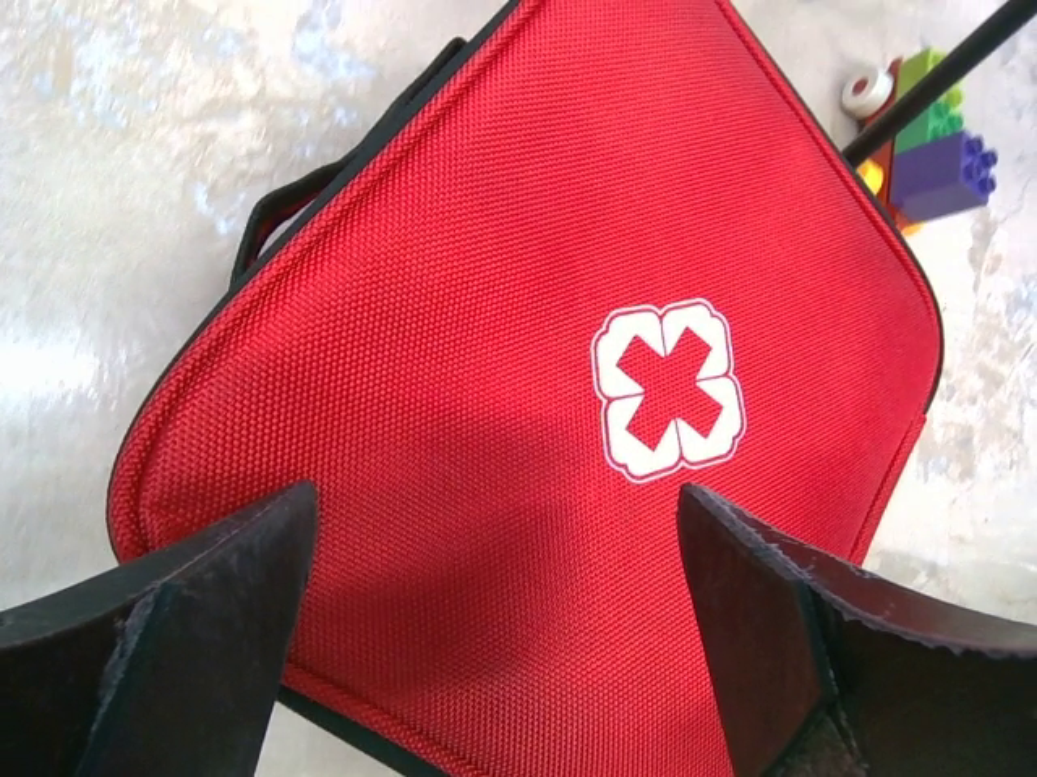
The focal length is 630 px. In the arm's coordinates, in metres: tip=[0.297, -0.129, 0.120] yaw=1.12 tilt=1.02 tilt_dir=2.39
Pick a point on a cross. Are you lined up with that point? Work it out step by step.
Cross: pixel (668, 384)
Spot straight below the gripper: (472, 495)
Offset right in the picture ~ 0.063 m
Offset up in the picture ~ 0.032 m
Picture right, in the arm's axes = (cos(yaw), sin(yaw)) = (cos(1.12), sin(1.12)) = (0.436, 0.900)
Picture up, in the arm's axes = (-sin(yaw), cos(yaw)) = (-0.900, 0.436)
Move = offset right * picture right + offset up * picture up = 0.063 * (0.436, 0.900) + 0.032 * (-0.900, 0.436) = (-0.001, 0.071) m
Target = tip + move = (0.297, -0.129) + (-0.001, 0.071) = (0.296, -0.058) m
Length of the move = sqrt((-0.001)**2 + 0.071**2) = 0.071 m
Lined up (within 0.02 m)? 0.071 >= 0.02, so no
